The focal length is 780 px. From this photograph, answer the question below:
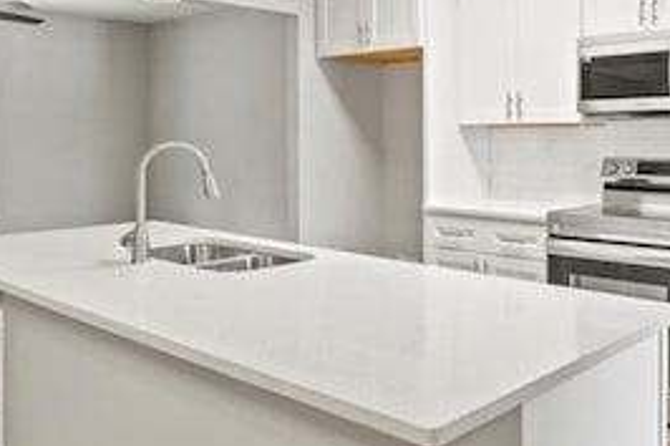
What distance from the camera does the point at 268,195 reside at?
20.2 ft

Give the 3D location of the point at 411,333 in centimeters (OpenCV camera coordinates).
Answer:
(18, 24, 176)

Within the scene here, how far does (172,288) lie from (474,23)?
2.73 m

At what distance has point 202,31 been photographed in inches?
273

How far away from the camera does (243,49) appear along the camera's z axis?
6.41 meters

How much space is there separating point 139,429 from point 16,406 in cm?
96

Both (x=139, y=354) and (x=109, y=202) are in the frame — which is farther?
(x=109, y=202)

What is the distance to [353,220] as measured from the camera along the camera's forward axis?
5.38 metres

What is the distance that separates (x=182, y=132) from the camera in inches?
289

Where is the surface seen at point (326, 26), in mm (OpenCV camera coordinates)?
(-41, -1273, 4924)

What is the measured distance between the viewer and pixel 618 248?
137 inches

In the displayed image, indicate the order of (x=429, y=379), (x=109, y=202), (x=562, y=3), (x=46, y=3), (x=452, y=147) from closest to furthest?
(x=429, y=379), (x=562, y=3), (x=452, y=147), (x=46, y=3), (x=109, y=202)

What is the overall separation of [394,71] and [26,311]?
10.2 feet

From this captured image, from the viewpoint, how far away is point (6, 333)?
10.7ft

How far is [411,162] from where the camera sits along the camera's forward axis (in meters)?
5.34

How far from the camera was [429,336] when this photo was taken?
1.73 metres

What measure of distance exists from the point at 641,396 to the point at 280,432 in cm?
87

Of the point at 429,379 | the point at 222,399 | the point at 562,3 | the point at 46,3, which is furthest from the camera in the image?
the point at 46,3

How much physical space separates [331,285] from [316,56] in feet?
9.86

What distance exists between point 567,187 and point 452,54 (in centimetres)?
104

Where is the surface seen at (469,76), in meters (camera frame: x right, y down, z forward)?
(0.80, -0.86, 4.42)

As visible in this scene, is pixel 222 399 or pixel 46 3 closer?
pixel 222 399

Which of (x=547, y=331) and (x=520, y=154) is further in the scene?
(x=520, y=154)
